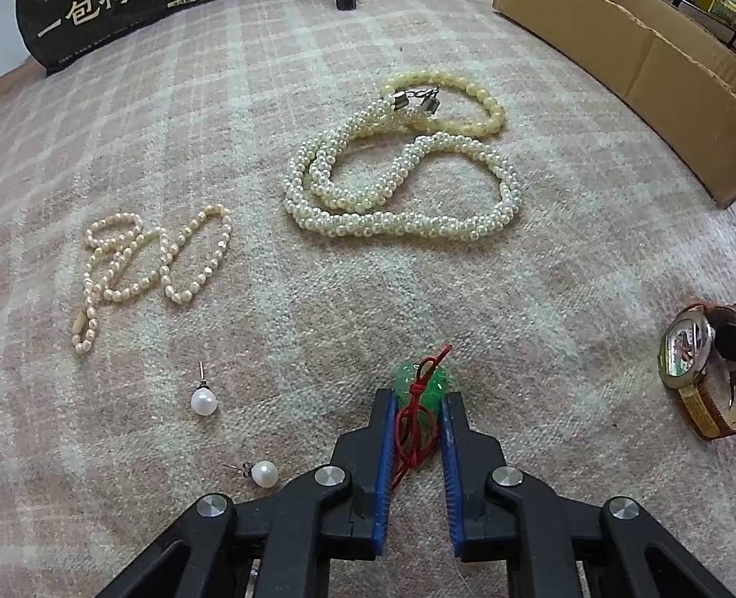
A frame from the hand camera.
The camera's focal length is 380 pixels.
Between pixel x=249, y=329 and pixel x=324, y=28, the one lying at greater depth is pixel x=324, y=28.
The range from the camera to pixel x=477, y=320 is 12.8 cm.
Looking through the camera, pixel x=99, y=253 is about 13.8 cm away.
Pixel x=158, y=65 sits 20.6 cm from the camera.
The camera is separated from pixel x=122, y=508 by 9.9 cm.
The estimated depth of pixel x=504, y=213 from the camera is 14.3 cm.
